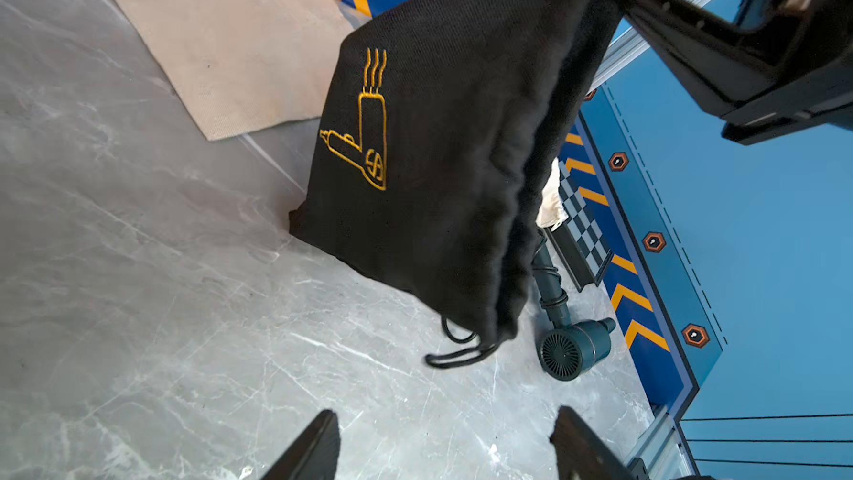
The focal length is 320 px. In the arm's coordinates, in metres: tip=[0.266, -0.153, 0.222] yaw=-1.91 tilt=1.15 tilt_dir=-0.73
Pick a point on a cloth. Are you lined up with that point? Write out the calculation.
Cloth: pixel (463, 75)
Where the gripper would land if lowered vertically: (260, 439)
Gap right in the picture: about -0.002 m
Gap up in the picture: about 0.139 m
Picture right, in the arm's axes = (cos(yaw), sin(yaw)) = (cos(-1.91), sin(-1.91)) = (-0.333, -0.943)
Picture up, in the arm's axes = (-sin(yaw), cos(yaw)) = (0.943, -0.333)
Move = gap right * picture right + gap up * picture up = -0.002 * (-0.333, -0.943) + 0.139 * (0.943, -0.333) = (0.132, -0.044) m
Target = tip + move = (0.266, -0.153) + (0.132, -0.044) = (0.398, -0.197) m
Length of the move = sqrt(0.132^2 + (-0.044)^2) = 0.139 m
Lined up (within 0.02 m)? 0.139 >= 0.02, so no
